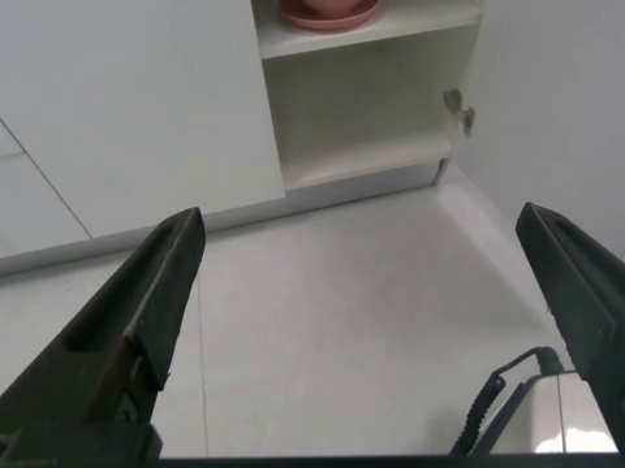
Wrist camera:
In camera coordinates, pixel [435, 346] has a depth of 29 in.
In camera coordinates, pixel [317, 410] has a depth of 27 in.
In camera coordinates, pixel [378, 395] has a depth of 28 in.
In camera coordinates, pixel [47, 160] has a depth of 27 in.
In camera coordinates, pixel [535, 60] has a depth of 24 in.
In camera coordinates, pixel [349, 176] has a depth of 35 in.
